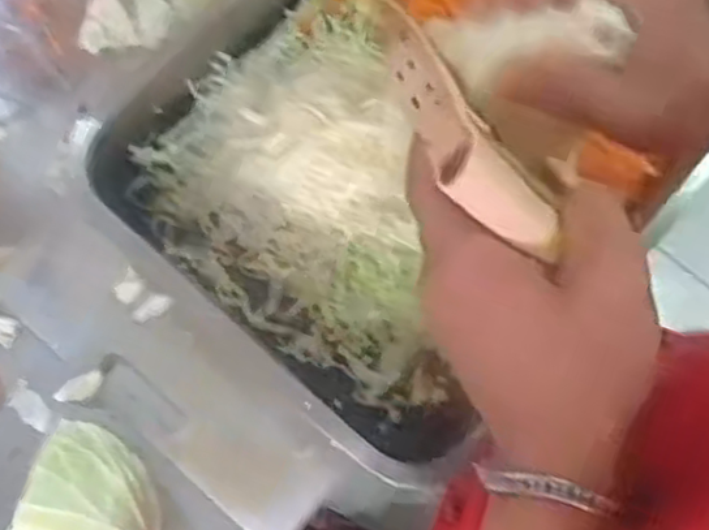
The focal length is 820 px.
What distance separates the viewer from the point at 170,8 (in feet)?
2.113

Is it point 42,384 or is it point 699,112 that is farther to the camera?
point 42,384

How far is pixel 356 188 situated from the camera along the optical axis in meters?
0.548

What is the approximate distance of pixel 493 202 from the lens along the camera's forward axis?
0.314 m

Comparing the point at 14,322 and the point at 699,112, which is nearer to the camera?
the point at 699,112

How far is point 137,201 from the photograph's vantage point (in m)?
0.588

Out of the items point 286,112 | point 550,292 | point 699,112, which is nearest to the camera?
point 550,292

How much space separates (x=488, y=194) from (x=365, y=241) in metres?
0.274

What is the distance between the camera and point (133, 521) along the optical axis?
0.496 m

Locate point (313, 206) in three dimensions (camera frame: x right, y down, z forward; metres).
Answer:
(-0.029, -0.041, 0.567)

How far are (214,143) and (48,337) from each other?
0.612ft

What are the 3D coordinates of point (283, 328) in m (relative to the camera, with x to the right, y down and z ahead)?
(-0.051, 0.046, 0.588)

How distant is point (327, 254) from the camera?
0.586 meters

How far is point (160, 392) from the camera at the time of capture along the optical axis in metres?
0.584

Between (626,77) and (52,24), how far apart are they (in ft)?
1.417

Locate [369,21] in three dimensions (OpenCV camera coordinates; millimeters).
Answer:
(11, -188, 630)

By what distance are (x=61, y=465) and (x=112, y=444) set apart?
0.044 meters

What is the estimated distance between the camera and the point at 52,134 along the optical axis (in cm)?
62.1

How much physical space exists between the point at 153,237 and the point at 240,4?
18.2 centimetres

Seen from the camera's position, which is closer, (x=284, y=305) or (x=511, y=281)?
(x=511, y=281)

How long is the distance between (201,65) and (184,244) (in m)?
0.132

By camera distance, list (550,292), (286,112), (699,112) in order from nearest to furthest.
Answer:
(550,292) → (699,112) → (286,112)

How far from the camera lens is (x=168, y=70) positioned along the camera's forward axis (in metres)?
0.579
